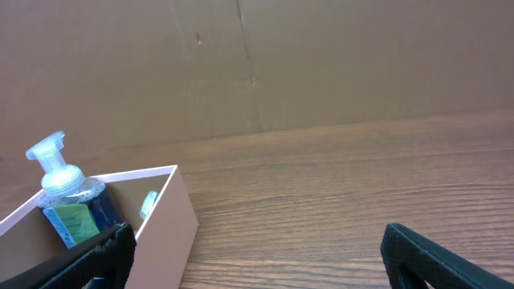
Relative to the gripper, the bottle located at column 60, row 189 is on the left.
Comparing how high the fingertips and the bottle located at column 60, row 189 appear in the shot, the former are lower.
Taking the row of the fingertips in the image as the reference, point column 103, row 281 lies below it.
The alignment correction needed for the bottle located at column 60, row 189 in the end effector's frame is 233 millimetres to the left and 106 millimetres down.
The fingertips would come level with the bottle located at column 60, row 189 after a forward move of 184 millimetres.
